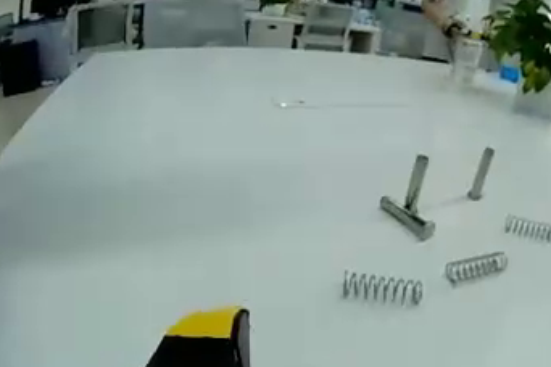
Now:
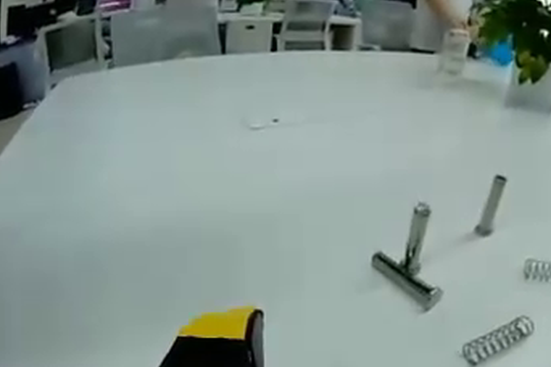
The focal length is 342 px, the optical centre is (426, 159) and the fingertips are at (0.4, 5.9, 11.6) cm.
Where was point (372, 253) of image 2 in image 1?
[380, 197]
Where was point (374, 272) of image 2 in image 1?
[380, 211]
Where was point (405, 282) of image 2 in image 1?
[405, 217]
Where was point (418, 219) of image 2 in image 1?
[418, 169]
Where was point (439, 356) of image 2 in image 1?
[427, 273]
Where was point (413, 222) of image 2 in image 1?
[415, 170]
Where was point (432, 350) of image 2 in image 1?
[422, 266]
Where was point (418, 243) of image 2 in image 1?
[417, 191]
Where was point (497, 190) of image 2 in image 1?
[486, 160]
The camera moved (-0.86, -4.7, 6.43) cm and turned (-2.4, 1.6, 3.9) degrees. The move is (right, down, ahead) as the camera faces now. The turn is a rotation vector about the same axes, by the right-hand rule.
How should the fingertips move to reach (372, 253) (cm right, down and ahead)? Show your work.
In image 1: (380, 197)
Lens distortion: small
With the camera's turn undone = (380, 197) rotated by (2.4, -1.6, -3.9) degrees = (373, 186)
Shift in y = 186 - 253 = -67 px
Pixels from centre = 186 - 159 = 27 px
Depth = (focal length * move down - pixels from centre * move ahead) / shift = (342 * (-4.7) - 27 * 6.43) / (-67) = (-1607.4 - 173.61) / (-67) = -1781.01 / (-67) = 26.6 cm
Right of the camera ≈ -4.3 cm
Down from the camera ≈ 7.6 cm
Offset = (right, down, depth) - fingertips = (-4.3, 7.6, 26.6) - (0.4, 5.9, 11.6) = (-4.7, 1.7, 15.0) cm
If I closed now, would that point be between the fingertips? no
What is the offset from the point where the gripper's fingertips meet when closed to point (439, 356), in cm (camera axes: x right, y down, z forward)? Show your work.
In image 1: (427, 273)
Lens distortion: too large to triangulate
Depth by eye ≈ 18.5 cm
Right of the camera ≈ 0.8 cm
Down from the camera ≈ 12.2 cm
Offset = (right, down, depth) - fingertips = (0.8, 12.2, 18.5) - (0.4, 5.9, 11.6) = (0.4, 6.3, 6.9) cm
If I closed now, would that point be between the fingertips? no
